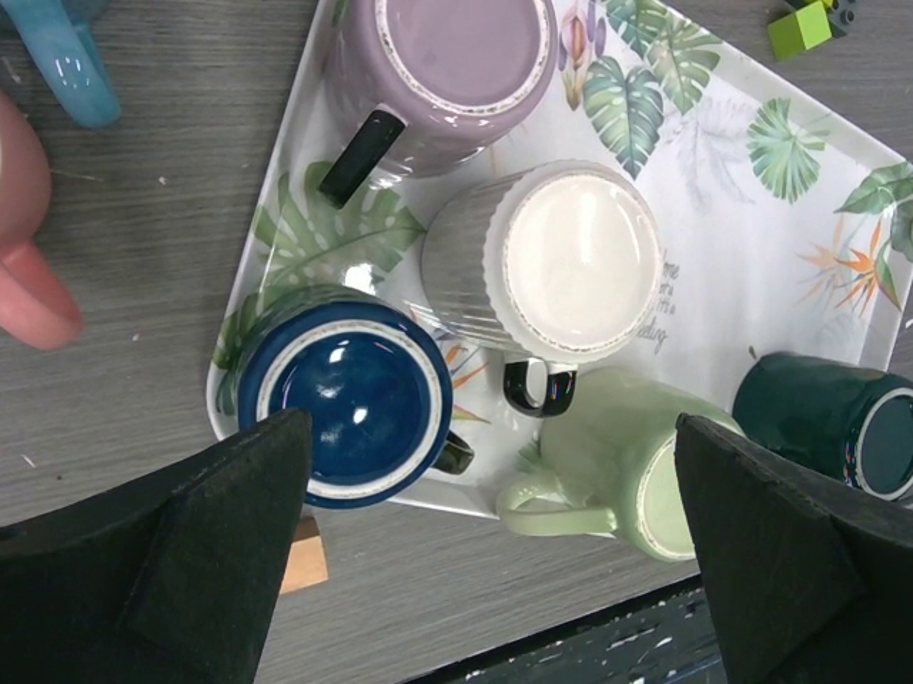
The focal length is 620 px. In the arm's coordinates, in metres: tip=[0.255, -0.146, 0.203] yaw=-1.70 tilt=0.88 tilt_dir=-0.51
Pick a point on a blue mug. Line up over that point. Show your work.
Blue mug: at (340, 359)
Going straight down, the gripper lands at: (392, 374)
Error right in the picture ≈ -0.020 m
Error up in the picture ≈ 0.006 m
Picture right, in the arm's axes = (cos(yaw), sin(yaw)) = (cos(-1.70), sin(-1.70)) = (-0.129, -0.992)
Picture up, in the arm's axes = (-sin(yaw), cos(yaw)) = (0.992, -0.129)
Move = error right × picture right + error up × picture up = -0.020 × (-0.129, -0.992) + 0.006 × (0.992, -0.129) = (0.009, 0.019) m
Target = tip + move = (0.255, -0.146) + (0.009, 0.019) = (0.264, -0.127) m
Distance to move = √(0.009² + 0.019²) = 0.021 m
Lined up already (within 0.02 m)? 0.021 ≥ 0.02, so no
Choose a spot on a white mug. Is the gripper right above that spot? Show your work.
White mug: at (541, 250)
Going straight down, the gripper lands at: (392, 374)
Error right in the picture ≈ 0.056 m
Error up in the picture ≈ 0.049 m
Picture right, in the arm's axes = (cos(yaw), sin(yaw)) = (cos(-1.70), sin(-1.70)) = (-0.129, -0.992)
Picture up, in the arm's axes = (-sin(yaw), cos(yaw)) = (0.992, -0.129)
Move = error right × picture right + error up × picture up = 0.056 × (-0.129, -0.992) + 0.049 × (0.992, -0.129) = (0.041, -0.062) m
Target = tip + move = (0.255, -0.146) + (0.041, -0.062) = (0.296, -0.208) m
Distance to move = √(0.041² + (-0.062)²) = 0.074 m
Lined up (within 0.02 m)? 0.074 ≥ 0.02, so no
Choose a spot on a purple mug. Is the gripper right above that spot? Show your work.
Purple mug: at (441, 63)
Going straight down, the gripper lands at: (392, 374)
Error right in the picture ≈ 0.019 m
Error up in the picture ≈ 0.117 m
Picture right, in the arm's axes = (cos(yaw), sin(yaw)) = (cos(-1.70), sin(-1.70)) = (-0.129, -0.992)
Picture up, in the arm's axes = (-sin(yaw), cos(yaw)) = (0.992, -0.129)
Move = error right × picture right + error up × picture up = 0.019 × (-0.129, -0.992) + 0.117 × (0.992, -0.129) = (0.114, -0.034) m
Target = tip + move = (0.255, -0.146) + (0.114, -0.034) = (0.369, -0.180) m
Distance to move = √(0.114² + (-0.034)²) = 0.119 m
Lined up (within 0.02 m)? 0.119 ≥ 0.02, so no
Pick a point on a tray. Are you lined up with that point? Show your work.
Tray: at (785, 200)
Going straight down, the gripper lands at: (392, 374)
Error right in the picture ≈ 0.292 m
Error up in the picture ≈ 0.096 m
Picture right, in the arm's axes = (cos(yaw), sin(yaw)) = (cos(-1.70), sin(-1.70)) = (-0.129, -0.992)
Picture up, in the arm's axes = (-sin(yaw), cos(yaw)) = (0.992, -0.129)
Move = error right × picture right + error up × picture up = 0.292 × (-0.129, -0.992) + 0.096 × (0.992, -0.129) = (0.058, -0.302) m
Target = tip + move = (0.255, -0.146) + (0.058, -0.302) = (0.313, -0.448) m
Distance to move = √(0.058² + (-0.302)²) = 0.308 m
Lined up (within 0.02 m)? 0.308 ≥ 0.02, so no
